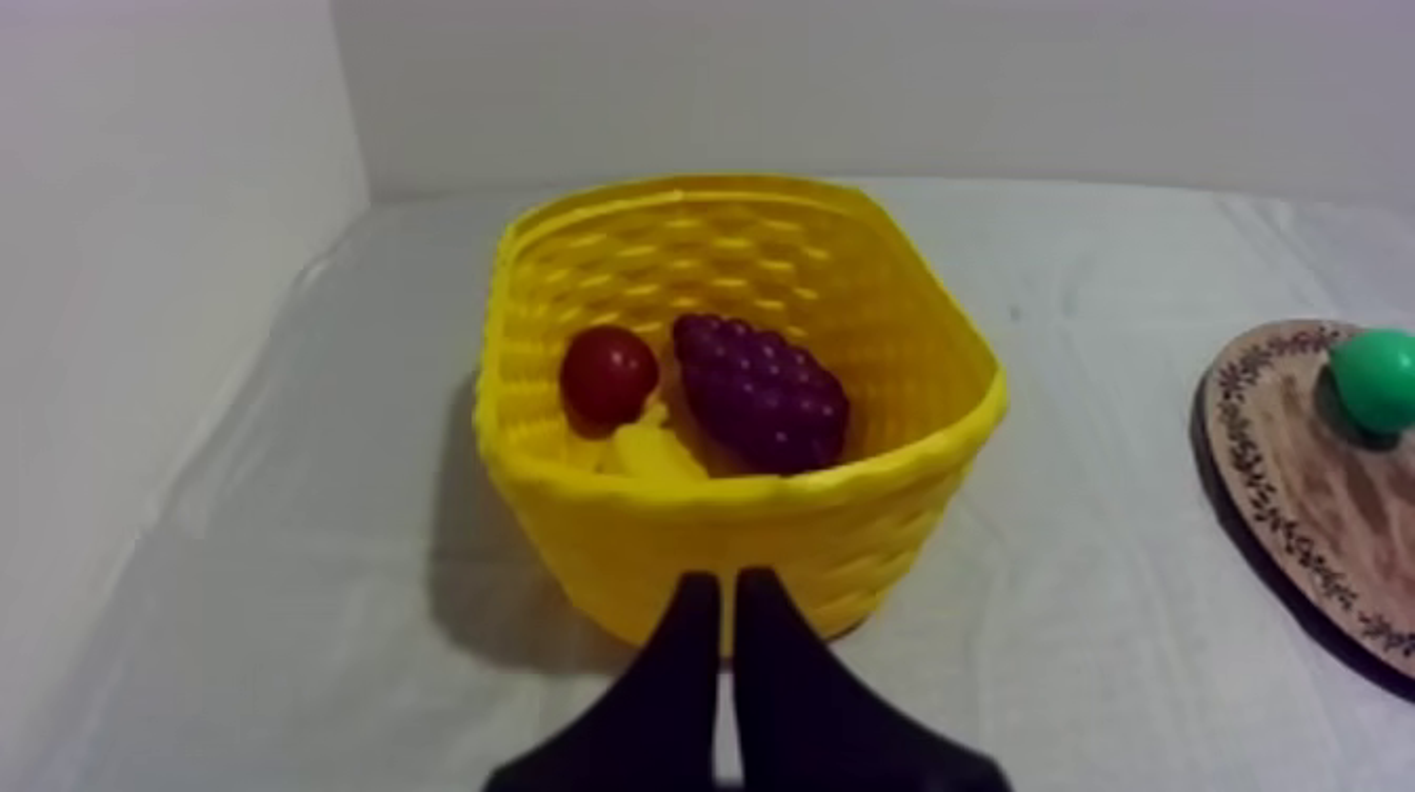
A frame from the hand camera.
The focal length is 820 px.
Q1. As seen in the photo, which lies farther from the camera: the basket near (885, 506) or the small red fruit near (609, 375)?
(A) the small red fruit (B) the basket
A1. A

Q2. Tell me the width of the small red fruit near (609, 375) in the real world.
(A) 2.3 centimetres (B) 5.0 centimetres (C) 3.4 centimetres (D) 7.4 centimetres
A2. B

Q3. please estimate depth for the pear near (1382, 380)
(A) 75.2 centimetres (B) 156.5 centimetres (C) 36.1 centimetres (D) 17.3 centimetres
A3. C

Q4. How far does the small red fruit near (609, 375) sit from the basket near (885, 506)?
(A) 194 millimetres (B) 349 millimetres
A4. A

